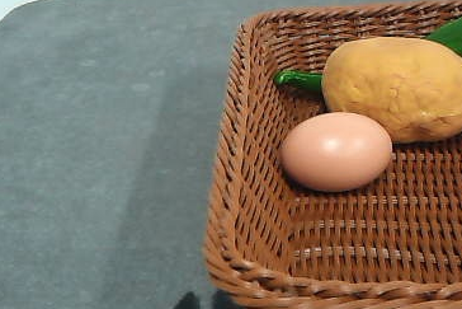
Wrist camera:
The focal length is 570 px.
Working up from the photo's lower edge, would the pale egg seen at [336, 150] be met sooner than the orange-brown lumpy fruit seen at [406, 89]?
Yes

If the image were flipped left-to-right, on which side of the pale egg seen at [336, 150] would the orange-brown lumpy fruit seen at [406, 89] be, right or left?
Left

If the image is given a quarter turn counterclockwise, would the orange-brown lumpy fruit seen at [406, 89] end up above or below the pale egg seen at [336, 150]?
Above

